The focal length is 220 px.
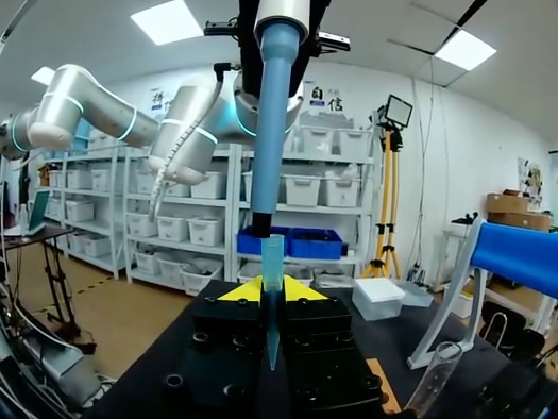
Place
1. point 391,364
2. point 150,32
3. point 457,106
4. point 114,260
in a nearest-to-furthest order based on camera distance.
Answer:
point 391,364 < point 150,32 < point 114,260 < point 457,106

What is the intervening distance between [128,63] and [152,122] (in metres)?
2.710

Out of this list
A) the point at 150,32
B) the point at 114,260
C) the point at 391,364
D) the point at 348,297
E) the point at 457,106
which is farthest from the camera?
the point at 457,106

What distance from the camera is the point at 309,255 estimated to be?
5.725ft

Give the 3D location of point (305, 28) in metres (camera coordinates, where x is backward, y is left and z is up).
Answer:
(-0.075, -0.012, 0.080)

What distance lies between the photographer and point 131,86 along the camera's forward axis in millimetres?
2361

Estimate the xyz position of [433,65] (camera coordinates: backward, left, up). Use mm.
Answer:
(-1763, -1847, 1658)

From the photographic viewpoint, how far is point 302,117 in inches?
88.77

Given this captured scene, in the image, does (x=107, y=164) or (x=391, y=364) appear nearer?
(x=391, y=364)

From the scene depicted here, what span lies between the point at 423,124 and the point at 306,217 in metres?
1.843

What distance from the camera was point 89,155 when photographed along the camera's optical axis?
79.04 inches

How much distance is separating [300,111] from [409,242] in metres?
1.944

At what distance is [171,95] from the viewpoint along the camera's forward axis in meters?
2.337

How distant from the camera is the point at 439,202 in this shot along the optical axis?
223.6 centimetres

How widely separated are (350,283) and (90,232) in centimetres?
320.2

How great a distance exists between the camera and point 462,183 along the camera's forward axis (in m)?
2.204

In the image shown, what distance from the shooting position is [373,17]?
1305 millimetres

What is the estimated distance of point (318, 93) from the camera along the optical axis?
223.8 centimetres

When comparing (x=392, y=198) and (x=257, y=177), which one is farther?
(x=392, y=198)

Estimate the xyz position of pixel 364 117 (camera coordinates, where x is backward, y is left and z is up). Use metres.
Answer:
(-2.224, -0.954, 1.011)

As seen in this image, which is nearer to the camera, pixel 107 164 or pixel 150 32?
pixel 150 32

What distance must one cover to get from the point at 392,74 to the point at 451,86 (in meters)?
0.976

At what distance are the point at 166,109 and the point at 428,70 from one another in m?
3.330
